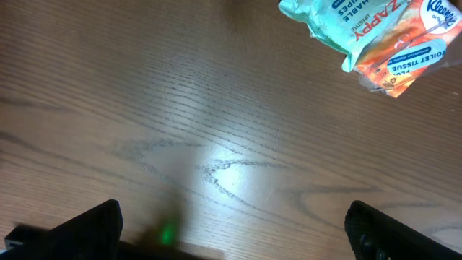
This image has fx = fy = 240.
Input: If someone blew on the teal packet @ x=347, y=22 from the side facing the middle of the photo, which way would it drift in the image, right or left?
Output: Right.
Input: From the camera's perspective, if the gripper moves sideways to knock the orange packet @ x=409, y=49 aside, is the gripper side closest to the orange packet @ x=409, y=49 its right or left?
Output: Right.
